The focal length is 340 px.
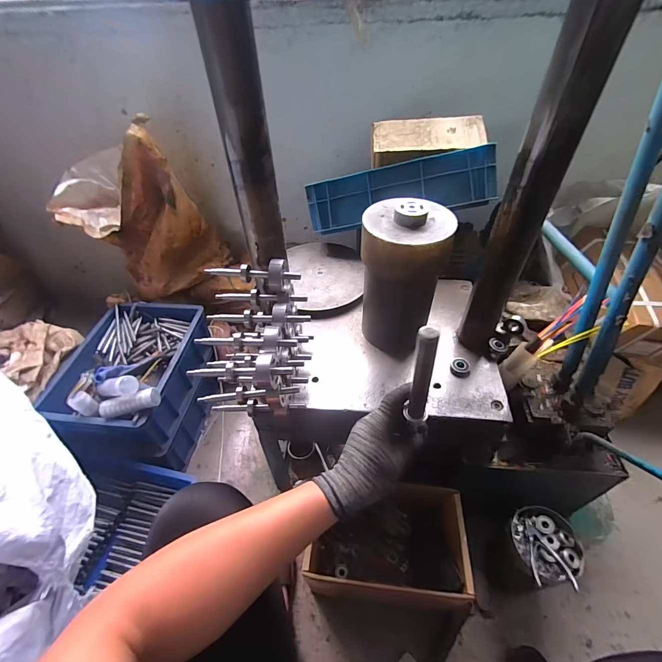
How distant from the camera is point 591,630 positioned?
742 mm

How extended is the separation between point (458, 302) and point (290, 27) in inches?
31.22

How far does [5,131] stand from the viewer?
1.156 metres

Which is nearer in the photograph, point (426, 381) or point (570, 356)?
point (426, 381)

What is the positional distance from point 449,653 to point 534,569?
0.282 meters

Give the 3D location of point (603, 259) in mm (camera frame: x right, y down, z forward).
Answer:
(454, -119, 574)

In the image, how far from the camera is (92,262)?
1529 millimetres

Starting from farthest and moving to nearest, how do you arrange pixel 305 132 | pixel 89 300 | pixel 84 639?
pixel 89 300
pixel 305 132
pixel 84 639

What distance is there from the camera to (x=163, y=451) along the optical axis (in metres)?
0.888

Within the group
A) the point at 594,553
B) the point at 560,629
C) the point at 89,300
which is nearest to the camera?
the point at 560,629

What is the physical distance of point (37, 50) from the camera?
912mm

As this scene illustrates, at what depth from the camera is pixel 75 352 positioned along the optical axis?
952 millimetres

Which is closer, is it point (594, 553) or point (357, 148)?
point (594, 553)

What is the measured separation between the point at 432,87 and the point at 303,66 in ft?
1.132

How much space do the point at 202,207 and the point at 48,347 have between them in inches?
24.66

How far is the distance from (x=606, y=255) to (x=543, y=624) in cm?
78.1

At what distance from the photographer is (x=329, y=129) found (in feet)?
3.315

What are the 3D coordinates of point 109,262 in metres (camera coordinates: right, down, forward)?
(-1.015, -0.314, 1.573)

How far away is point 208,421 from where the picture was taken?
1.101 m

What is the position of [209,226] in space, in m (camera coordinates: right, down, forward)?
(-0.417, -0.360, 1.186)

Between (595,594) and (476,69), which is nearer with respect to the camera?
(595,594)

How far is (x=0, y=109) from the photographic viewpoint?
1.074m

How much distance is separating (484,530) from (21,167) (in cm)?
187.8
